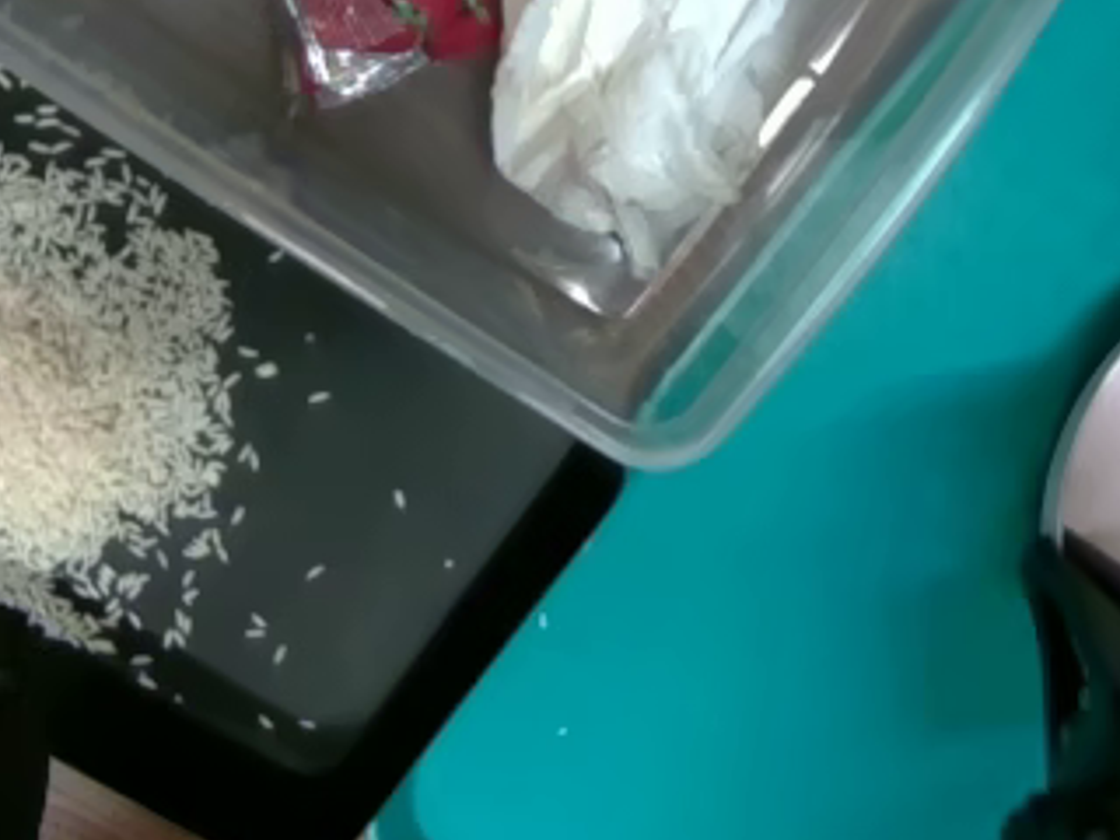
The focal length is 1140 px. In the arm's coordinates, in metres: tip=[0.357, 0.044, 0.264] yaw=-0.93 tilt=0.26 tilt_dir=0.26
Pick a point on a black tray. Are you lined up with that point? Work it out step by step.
Black tray: pixel (281, 799)
Where the gripper would land: (504, 264)
Gap right in the image ~ -0.076 m
Gap up in the image ~ -0.184 m
Image right, in the arm's axes = (cos(yaw), sin(yaw)) = (cos(-0.93), sin(-0.93)) = (0.598, -0.802)
Image up, in the arm's axes = (-sin(yaw), cos(yaw)) = (0.802, 0.598)
Move = gap right * image right + gap up * image up = -0.076 * (0.598, -0.802) + (-0.184) * (0.802, 0.598) = (-0.193, -0.049) m
Goal = tip + move = (0.357, 0.044) + (-0.193, -0.049) = (0.164, -0.005) m
Length of the move = sqrt((-0.193)**2 + (-0.049)**2) = 0.199 m
Lined up (within 0.02 m)? 0.199 >= 0.02, so no
